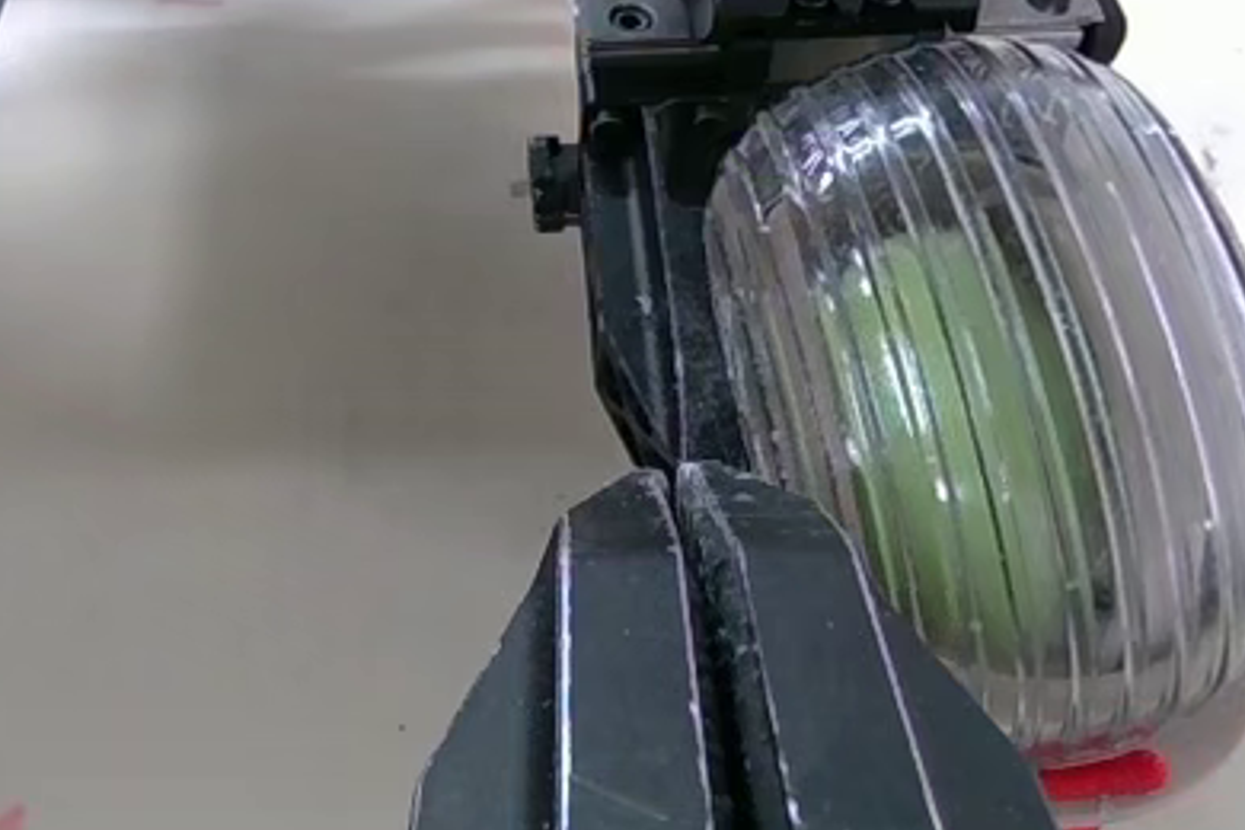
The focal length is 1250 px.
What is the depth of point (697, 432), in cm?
12.8
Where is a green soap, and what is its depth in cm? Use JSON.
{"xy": [952, 493], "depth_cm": 9.9}
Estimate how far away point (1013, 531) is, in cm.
9.7
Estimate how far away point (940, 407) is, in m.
0.10
